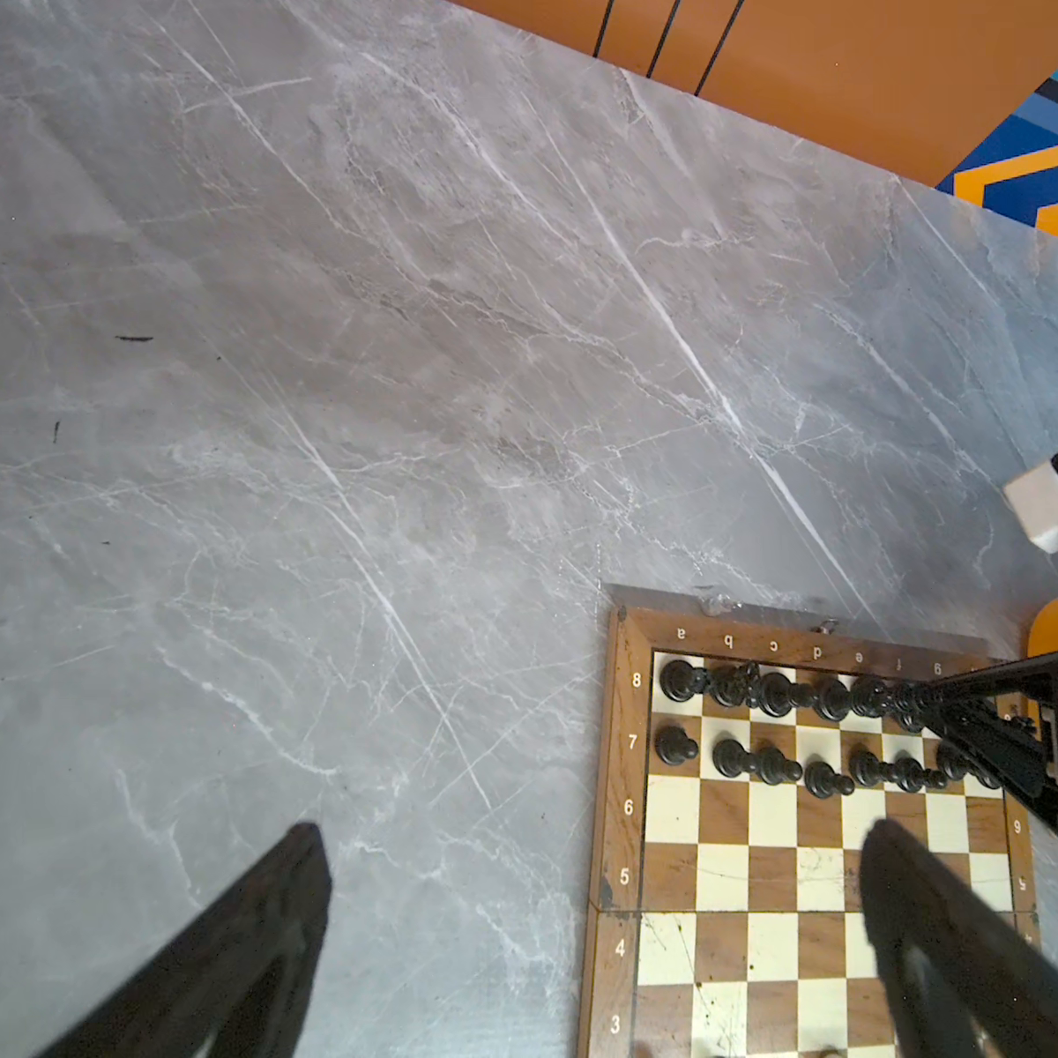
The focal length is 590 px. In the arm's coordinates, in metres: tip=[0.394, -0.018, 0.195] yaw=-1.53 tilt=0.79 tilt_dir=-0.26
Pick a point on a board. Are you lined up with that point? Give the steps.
Board: pixel (727, 953)
Spot straight below the gripper: (473, 761)
Gap right in the picture: about 0.112 m
Gap up in the picture: about -0.076 m
Picture right, in the arm's axes = (cos(yaw), sin(yaw)) = (cos(-1.53), sin(-1.53)) = (0.041, -0.999)
Picture up, in the arm's axes = (-sin(yaw), cos(yaw)) = (0.999, 0.041)
Move = gap right * picture right + gap up * picture up = 0.112 * (0.041, -0.999) + (-0.076) * (0.999, 0.041) = (-0.071, -0.115) m
Target = tip + move = (0.394, -0.018) + (-0.071, -0.115) = (0.323, -0.133) m
Distance to move = sqrt((-0.071)^2 + (-0.115)^2) = 0.135 m
Lined up (within 0.02 m)? 0.135 >= 0.02, so no
